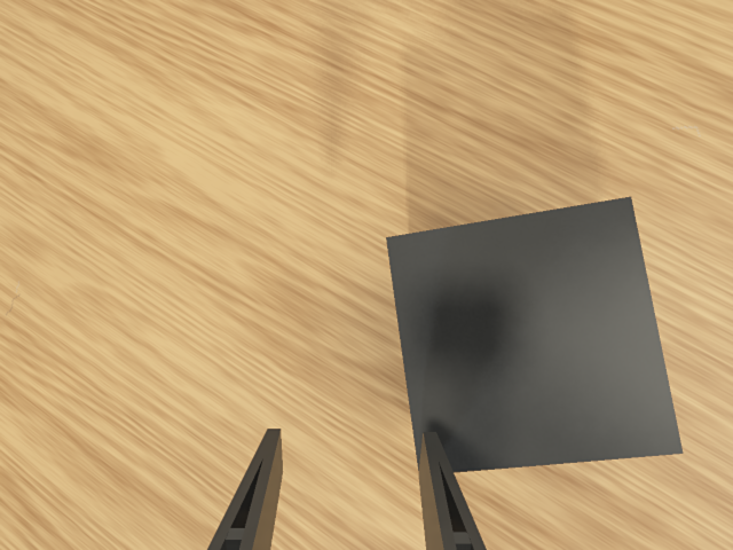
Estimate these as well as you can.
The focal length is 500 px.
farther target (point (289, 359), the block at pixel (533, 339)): point (289, 359)
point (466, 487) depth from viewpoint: 17.0 cm
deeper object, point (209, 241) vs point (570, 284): point (209, 241)
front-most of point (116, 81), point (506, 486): point (506, 486)
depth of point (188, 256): 19.7 cm
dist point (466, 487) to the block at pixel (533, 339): 7.8 cm
